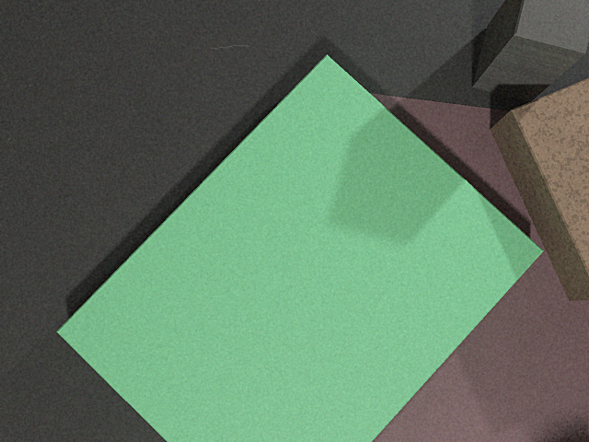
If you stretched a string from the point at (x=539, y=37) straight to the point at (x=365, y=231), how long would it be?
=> 11.7 centimeters
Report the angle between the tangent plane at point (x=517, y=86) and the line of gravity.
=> 0°
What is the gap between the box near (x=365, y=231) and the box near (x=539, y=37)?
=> 4.6 centimeters
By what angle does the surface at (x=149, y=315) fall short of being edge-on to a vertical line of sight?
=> 90°
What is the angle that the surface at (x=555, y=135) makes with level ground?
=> 0°
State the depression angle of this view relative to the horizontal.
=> 83°
